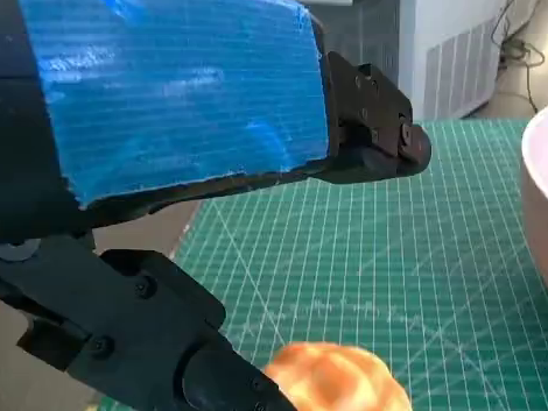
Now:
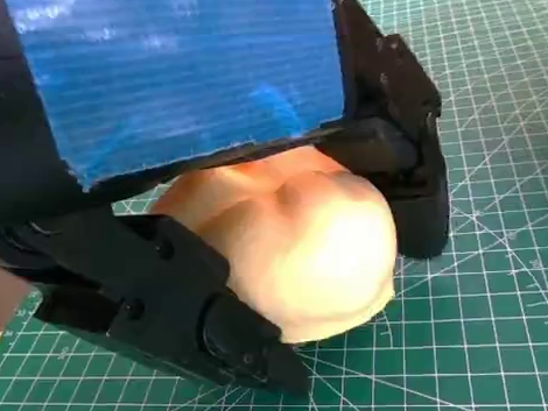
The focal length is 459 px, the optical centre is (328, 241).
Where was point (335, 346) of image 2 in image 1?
out of view
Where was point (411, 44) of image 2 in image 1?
[410, 191]
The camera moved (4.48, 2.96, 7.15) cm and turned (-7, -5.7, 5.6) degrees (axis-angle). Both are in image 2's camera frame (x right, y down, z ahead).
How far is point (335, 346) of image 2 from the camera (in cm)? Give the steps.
Match in image 1: out of view, so can't triangulate
Depth by eye ≈ 15.1 cm
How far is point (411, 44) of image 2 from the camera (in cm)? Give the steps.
Match in image 1: (410, 191)
Lens distortion: small
Corrected for the turn = (410, 191) rotated by (7, 5.7, -5.6) degrees = (452, 121)
Disparity in y = 121 − 44 = 77 px
Pixels from centre = 121 − 241 = -120 px
Depth = (focal length × move down − pixels from centre × move ahead) / disparity = (459 × 2.96 − (-120) × 7.15) / 77 = (1358.64 − (-858)) / 77 = 2216.64 / 77 = 28.8 cm
